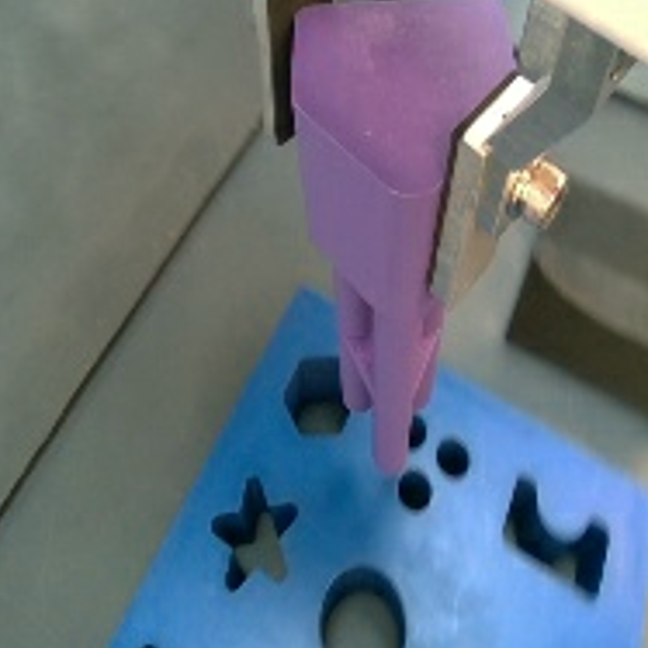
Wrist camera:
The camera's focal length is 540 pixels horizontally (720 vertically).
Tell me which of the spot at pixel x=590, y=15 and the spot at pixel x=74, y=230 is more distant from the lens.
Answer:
The spot at pixel x=74, y=230.
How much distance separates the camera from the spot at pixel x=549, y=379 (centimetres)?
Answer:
About 37.5 centimetres.
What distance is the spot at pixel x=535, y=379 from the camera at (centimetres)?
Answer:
About 37.5 centimetres.
